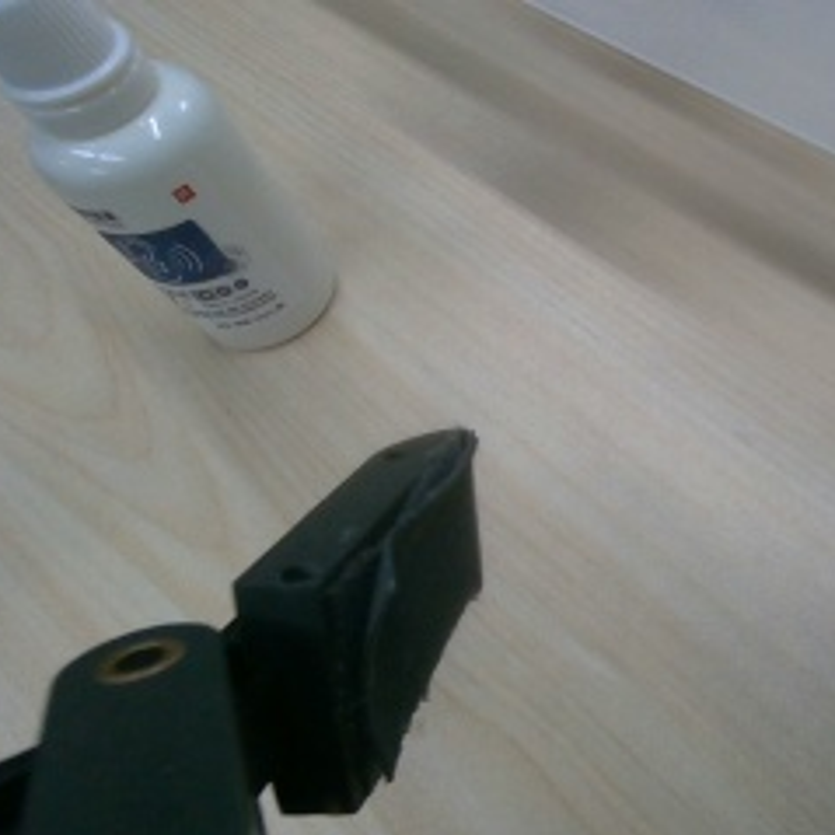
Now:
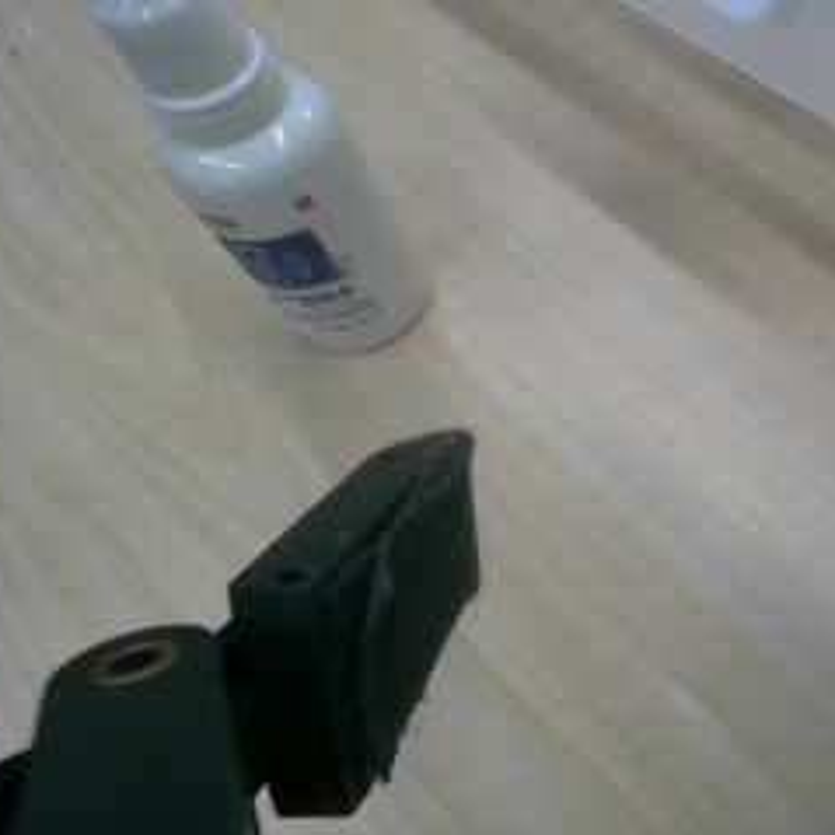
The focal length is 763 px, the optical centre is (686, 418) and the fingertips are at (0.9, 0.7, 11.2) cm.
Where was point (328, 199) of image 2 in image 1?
[209, 188]
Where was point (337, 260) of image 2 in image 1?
[227, 252]
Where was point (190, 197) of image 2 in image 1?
[65, 191]
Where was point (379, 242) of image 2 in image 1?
[271, 234]
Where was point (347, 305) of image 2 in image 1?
[246, 299]
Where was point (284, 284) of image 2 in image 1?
[177, 279]
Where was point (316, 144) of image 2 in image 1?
[192, 134]
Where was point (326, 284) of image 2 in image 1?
[219, 277]
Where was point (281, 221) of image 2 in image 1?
[162, 213]
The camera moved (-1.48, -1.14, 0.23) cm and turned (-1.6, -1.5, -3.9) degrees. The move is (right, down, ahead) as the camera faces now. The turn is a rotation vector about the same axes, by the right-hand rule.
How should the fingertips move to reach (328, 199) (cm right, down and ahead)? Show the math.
In image 1: (209, 188)
Lens distortion: small
With the camera's turn undone = (209, 188) rotated by (1.6, 1.5, 3.9) degrees = (249, 137)
Shift in x = 249 - 328 = -79 px
Pixels from centre = 249 - 686 = -437 px
Depth = (focal length * move right - pixels from centre * move ahead) / shift = (763 * (-1.48) - (-437) * 0.23) / (-79) = (-1129.24 - (-100.51)) / (-79) = -1028.73 / (-79) = 13.0 cm
Right of the camera = (x - centre x) * depth / focal length = (328 - 686) * 13.0 / 763 = -6.1 cm
Down from the camera = (y - centre y) * depth / focal length = (199 - 418) * 13.0 / 763 = -3.7 cm
Offset = (right, down, depth) - fingertips = (-6.1, -3.7, 13.0) - (0.9, 0.7, 11.2) = (-7.0, -4.4, 1.8) cm
Between the fingers? no
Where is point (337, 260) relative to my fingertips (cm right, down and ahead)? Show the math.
In image 1: (227, 252)
Lens distortion: small
With the camera's turn undone = (227, 252) rotated by (1.6, 1.5, 3.9) degrees = (264, 202)
Shift in x = 264 - 337 = -73 px
Pixels from centre = 264 - 686 = -422 px
Depth = (focal length * move right - pixels from centre * move ahead) / shift = (763 * (-1.48) - (-422) * 0.23) / (-73) = (-1129.24 - (-97.06)) / (-73) = -1032.18 / (-73) = 14.1 cm
Right of the camera = (x - centre x) * depth / focal length = (337 - 686) * 14.1 / 763 = -6.4 cm
Down from the camera = (y - centre y) * depth / focal length = (260 - 418) * 14.1 / 763 = -2.9 cm
Offset = (right, down, depth) - fingertips = (-6.4, -2.9, 14.1) - (0.9, 0.7, 11.2) = (-7.3, -3.6, 2.9) cm
Between the fingers? no
